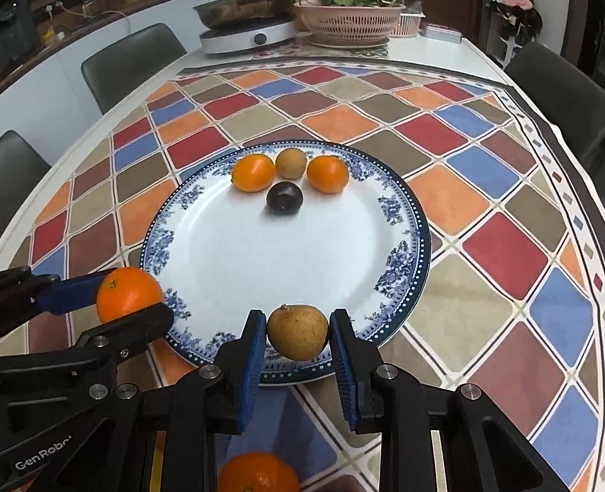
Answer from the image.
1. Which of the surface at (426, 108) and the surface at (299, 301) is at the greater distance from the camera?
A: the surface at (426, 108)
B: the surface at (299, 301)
A
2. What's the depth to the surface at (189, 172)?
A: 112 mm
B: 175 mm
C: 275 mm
C
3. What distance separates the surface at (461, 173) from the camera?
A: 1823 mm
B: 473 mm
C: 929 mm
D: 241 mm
D
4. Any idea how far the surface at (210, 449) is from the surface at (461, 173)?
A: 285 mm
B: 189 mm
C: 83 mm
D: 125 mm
A
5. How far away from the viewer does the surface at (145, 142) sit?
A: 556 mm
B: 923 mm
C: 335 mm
C
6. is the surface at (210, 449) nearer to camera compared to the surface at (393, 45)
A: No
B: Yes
B
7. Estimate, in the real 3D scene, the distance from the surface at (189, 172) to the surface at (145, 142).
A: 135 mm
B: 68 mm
A
